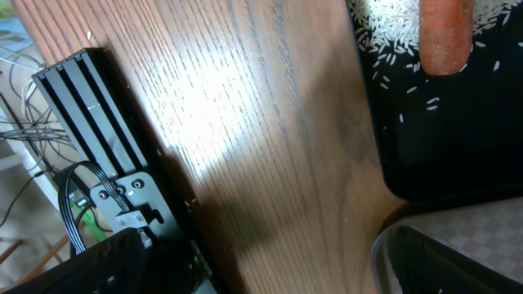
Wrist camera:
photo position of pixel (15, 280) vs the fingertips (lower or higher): lower
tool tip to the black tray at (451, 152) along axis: 0.11 metres
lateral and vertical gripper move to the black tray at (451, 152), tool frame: right 0.15 metres, down 0.02 metres
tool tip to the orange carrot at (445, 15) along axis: 0.10 metres
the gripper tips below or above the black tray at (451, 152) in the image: below
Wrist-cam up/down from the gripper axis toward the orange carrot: up
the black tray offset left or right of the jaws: right 0.15 metres
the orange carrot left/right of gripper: right
